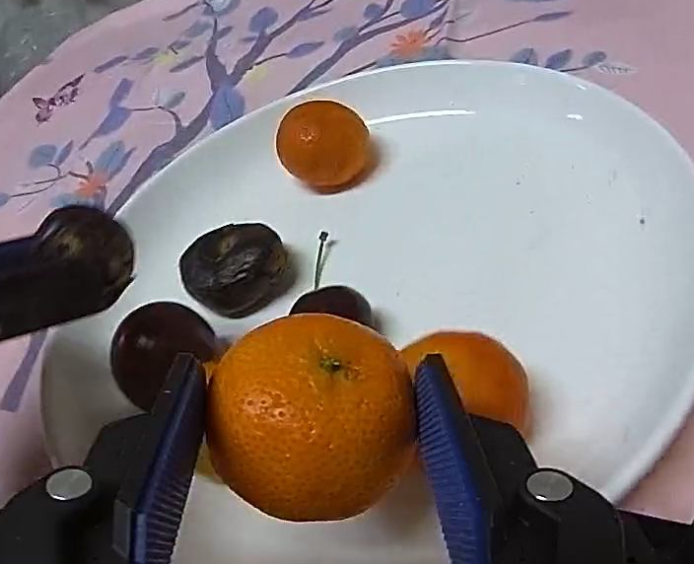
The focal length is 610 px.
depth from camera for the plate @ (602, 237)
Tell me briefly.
Approximately 215 mm.

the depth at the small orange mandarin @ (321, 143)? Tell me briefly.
Somewhere near 270 mm.

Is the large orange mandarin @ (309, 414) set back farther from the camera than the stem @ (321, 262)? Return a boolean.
False

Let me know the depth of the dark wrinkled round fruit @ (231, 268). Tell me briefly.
233 mm from the camera.

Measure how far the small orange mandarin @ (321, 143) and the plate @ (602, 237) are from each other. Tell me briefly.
Straight line: 130 mm.

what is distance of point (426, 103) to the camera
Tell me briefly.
About 290 mm.

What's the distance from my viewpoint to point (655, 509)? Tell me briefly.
About 146 mm.

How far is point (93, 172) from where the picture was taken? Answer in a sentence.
Its depth is about 392 mm.

